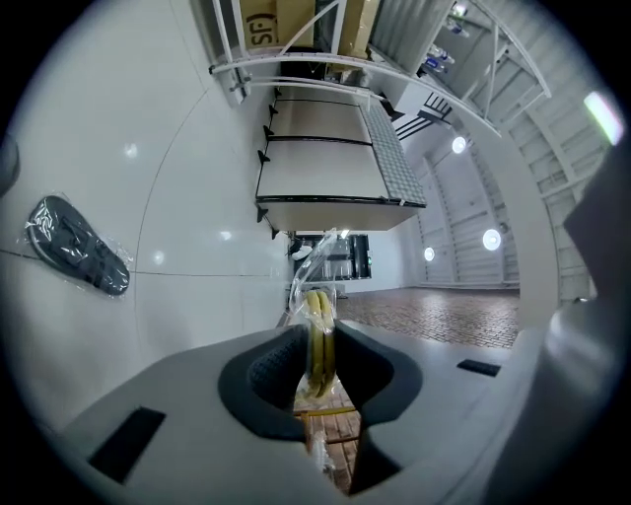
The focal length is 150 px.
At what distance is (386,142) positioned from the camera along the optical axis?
5.358 feet

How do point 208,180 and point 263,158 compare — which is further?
point 263,158

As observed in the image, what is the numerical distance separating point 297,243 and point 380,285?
3992 millimetres

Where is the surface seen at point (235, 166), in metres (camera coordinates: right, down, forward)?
(-0.544, -0.554, 0.840)

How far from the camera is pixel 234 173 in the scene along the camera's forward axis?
2.751 feet

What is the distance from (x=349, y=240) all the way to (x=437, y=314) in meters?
4.633

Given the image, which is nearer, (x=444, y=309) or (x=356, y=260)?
(x=444, y=309)

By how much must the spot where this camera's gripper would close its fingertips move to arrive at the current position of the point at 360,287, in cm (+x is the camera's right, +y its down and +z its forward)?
(173.6, 148.4, 571.4)

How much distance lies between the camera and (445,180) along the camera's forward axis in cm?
452.0

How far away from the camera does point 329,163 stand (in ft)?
4.753

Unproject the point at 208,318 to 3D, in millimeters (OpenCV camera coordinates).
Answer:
(-510, 322, 573)

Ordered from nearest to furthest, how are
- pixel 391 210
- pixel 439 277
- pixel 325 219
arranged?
pixel 391 210 < pixel 325 219 < pixel 439 277

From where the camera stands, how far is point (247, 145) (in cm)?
100.6

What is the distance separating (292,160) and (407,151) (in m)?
6.022

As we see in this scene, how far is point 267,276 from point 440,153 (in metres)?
7.519

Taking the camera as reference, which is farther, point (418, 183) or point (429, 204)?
point (429, 204)

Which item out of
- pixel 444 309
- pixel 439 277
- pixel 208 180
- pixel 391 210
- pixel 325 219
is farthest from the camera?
pixel 439 277

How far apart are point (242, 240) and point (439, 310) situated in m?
3.227

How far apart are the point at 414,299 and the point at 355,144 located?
375.3 cm

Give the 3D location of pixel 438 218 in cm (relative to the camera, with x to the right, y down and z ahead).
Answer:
(496.9, -128.6, 509.0)

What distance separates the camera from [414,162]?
214.47 inches

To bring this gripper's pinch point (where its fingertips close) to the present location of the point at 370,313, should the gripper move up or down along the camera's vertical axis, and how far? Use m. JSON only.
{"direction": "down", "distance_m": 1.178}

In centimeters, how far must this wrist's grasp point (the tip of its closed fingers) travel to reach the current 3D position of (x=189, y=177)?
70.7

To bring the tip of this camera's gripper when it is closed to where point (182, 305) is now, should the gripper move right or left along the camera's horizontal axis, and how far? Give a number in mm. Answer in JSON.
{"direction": "left", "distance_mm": 507}

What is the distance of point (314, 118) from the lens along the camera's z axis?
1.609 metres

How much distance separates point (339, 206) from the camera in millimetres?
1440

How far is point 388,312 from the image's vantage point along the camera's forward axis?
2594 mm
